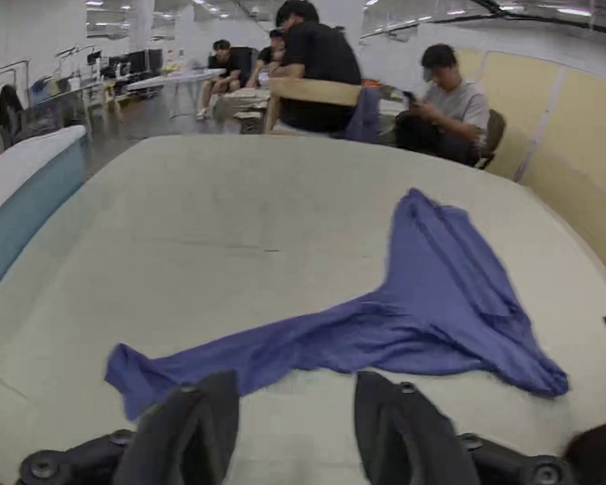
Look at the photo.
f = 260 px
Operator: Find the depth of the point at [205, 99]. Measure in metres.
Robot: 2.96
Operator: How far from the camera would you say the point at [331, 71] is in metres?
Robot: 1.00
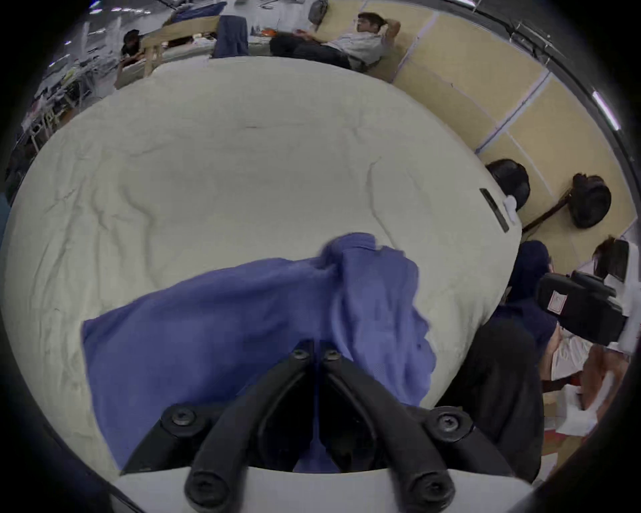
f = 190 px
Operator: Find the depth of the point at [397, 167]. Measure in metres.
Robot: 0.29
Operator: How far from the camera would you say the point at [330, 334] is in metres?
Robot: 0.12
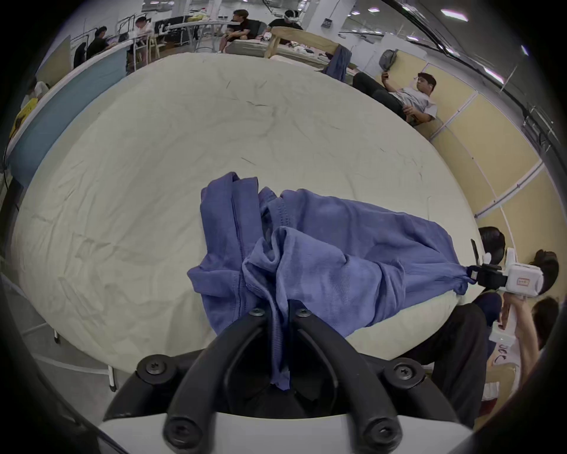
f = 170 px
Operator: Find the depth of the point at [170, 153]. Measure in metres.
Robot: 0.18
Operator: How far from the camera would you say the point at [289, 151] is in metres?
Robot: 0.24
